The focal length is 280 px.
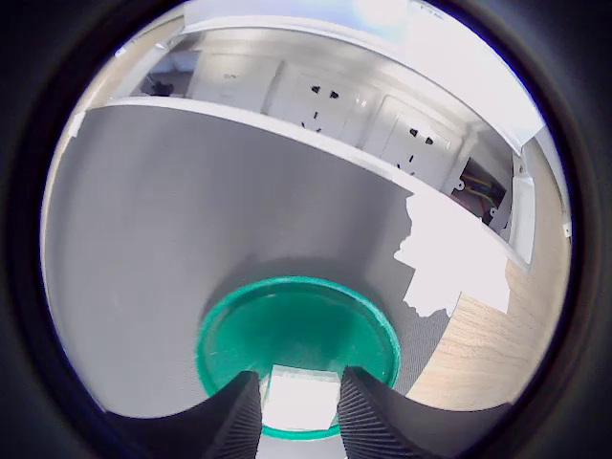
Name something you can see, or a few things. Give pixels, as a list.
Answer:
- white terminal (300, 395)

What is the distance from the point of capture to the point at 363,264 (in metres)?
0.102

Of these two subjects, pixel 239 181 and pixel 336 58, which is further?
pixel 336 58

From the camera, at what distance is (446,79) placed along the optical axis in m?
0.117

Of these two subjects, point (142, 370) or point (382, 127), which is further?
point (382, 127)

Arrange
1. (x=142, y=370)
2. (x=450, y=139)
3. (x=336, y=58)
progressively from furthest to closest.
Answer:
(x=450, y=139) > (x=336, y=58) > (x=142, y=370)

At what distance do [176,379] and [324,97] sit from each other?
0.749 feet

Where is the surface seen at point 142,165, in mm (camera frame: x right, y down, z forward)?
(-80, -35, 100)

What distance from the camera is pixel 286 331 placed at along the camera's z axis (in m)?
0.098

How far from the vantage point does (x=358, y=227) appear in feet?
0.336

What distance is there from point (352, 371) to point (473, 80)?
176 mm

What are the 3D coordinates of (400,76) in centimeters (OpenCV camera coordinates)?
(6.6, -11.5, 14.4)

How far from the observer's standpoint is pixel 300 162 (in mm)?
103

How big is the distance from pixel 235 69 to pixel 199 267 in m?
0.190

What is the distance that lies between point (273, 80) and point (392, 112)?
10.5cm

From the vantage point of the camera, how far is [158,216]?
9.9 cm

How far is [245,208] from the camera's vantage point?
0.332ft

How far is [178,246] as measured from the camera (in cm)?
9.9
